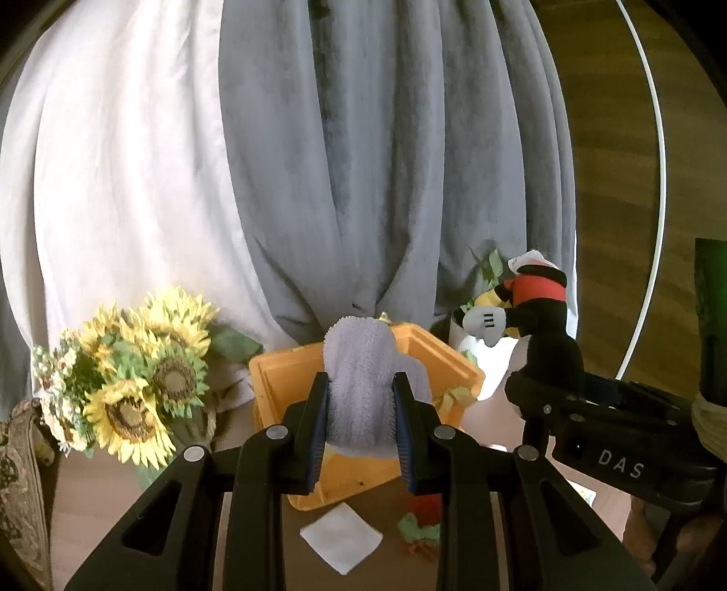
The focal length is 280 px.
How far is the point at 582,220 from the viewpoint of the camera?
47.3 centimetres

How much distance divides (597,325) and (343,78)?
0.71 m

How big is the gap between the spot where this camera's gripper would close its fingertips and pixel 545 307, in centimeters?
12.3

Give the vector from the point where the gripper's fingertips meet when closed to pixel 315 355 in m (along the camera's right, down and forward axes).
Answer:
(-0.069, 0.037, 0.289)

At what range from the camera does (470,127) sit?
40.7cm

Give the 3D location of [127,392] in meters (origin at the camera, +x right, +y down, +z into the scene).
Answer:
(-0.196, 0.070, 0.166)

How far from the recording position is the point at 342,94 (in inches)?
12.40

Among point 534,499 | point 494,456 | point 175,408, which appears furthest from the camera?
point 175,408

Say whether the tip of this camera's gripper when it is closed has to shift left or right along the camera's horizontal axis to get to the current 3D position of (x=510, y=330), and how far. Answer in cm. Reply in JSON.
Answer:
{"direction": "right", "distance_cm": 9.9}

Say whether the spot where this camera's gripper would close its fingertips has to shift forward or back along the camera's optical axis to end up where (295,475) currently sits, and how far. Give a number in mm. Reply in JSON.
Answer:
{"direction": "back", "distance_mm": 67}

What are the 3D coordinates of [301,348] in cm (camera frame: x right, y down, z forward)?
(-8.8, 6.0, 41.2)

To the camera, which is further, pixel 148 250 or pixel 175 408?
pixel 148 250

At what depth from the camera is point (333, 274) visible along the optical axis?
0.44m

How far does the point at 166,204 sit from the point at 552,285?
43.2cm

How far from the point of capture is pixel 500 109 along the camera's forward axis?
0.36 meters

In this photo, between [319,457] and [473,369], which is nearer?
[319,457]

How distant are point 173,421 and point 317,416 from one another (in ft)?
0.87

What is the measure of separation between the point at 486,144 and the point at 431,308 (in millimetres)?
337

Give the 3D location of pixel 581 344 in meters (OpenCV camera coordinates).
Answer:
(0.547, 0.088, 0.528)

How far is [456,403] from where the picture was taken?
318mm

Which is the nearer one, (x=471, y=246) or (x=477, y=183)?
(x=477, y=183)

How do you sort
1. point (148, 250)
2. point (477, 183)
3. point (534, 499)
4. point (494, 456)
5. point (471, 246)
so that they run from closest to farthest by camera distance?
point (534, 499) → point (494, 456) → point (148, 250) → point (477, 183) → point (471, 246)

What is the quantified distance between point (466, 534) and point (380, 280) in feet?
1.56

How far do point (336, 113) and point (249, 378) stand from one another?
47.6cm

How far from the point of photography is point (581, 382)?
13.2 cm

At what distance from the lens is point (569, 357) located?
13.4 centimetres

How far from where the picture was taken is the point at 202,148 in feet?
1.02
